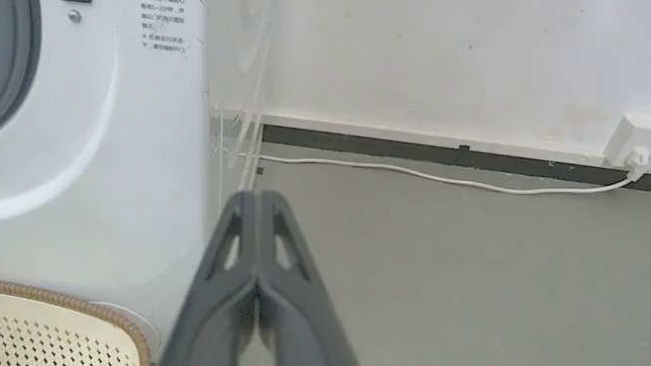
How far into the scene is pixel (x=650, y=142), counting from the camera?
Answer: 92.8 centimeters
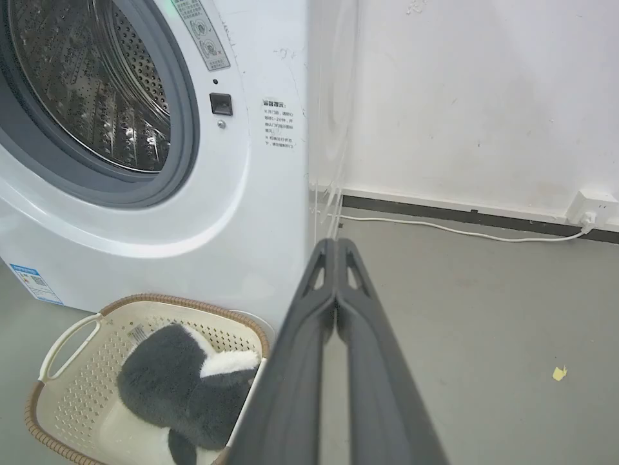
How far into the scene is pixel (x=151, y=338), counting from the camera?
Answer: 51.0 centimeters
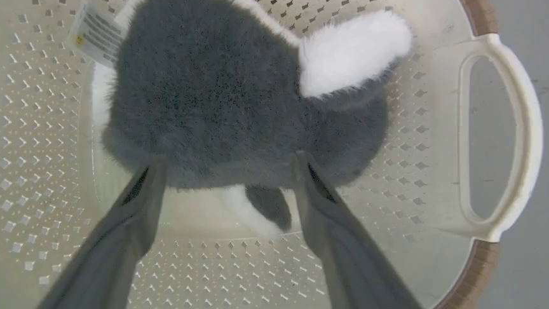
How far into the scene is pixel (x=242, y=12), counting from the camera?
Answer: 18.1 centimeters
